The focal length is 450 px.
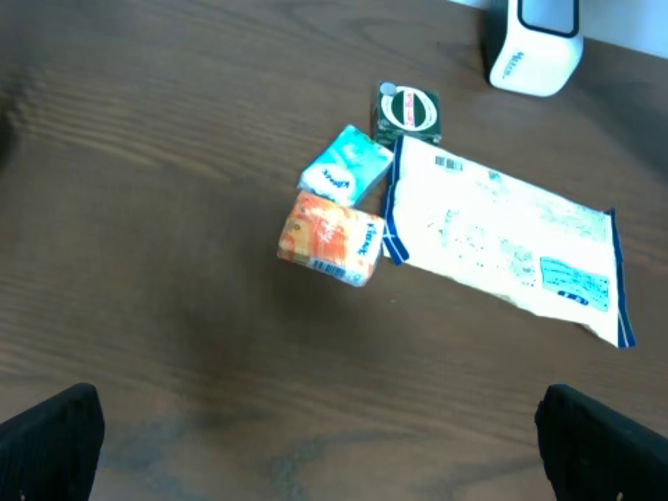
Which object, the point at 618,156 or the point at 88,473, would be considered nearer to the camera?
the point at 88,473

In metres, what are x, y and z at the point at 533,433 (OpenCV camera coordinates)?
(0.149, 0.137, 0.341)

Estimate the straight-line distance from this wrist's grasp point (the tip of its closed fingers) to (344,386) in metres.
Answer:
0.239

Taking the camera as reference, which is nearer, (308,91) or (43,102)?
(43,102)

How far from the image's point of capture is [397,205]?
0.364 meters

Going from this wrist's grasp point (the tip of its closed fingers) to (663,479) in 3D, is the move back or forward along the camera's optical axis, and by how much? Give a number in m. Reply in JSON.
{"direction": "back", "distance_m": 0.033}

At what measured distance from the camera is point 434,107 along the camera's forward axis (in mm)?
439

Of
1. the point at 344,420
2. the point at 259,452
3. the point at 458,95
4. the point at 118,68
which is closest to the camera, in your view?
the point at 259,452

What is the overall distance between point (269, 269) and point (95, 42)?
0.285 metres

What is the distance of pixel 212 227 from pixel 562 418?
1.019ft

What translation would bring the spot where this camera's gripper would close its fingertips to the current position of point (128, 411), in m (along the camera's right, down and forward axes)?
(-0.128, 0.070, 0.190)

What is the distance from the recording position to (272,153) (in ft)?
1.328

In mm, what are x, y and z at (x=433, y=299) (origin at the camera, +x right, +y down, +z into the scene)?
(81, 40, 374)

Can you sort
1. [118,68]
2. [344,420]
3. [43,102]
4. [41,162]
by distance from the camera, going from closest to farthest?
1. [344,420]
2. [41,162]
3. [43,102]
4. [118,68]

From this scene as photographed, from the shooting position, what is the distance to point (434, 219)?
0.360 meters

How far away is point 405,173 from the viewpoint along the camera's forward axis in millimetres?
378

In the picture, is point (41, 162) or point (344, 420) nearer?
point (344, 420)

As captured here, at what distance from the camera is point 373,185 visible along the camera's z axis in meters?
0.387

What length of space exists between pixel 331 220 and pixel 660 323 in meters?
0.315

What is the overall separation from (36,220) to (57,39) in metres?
0.198

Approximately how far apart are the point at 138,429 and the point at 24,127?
0.265 metres

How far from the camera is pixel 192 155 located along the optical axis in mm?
385

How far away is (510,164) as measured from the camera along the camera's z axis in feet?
1.526

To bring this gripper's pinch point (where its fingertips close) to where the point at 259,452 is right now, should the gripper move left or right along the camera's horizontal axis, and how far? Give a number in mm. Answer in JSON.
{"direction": "left", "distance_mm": 44}

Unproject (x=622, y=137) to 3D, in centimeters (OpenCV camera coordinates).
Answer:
(33.0, -13.0, 52.6)

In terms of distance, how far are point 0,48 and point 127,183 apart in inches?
7.37

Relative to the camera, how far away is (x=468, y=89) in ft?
1.656
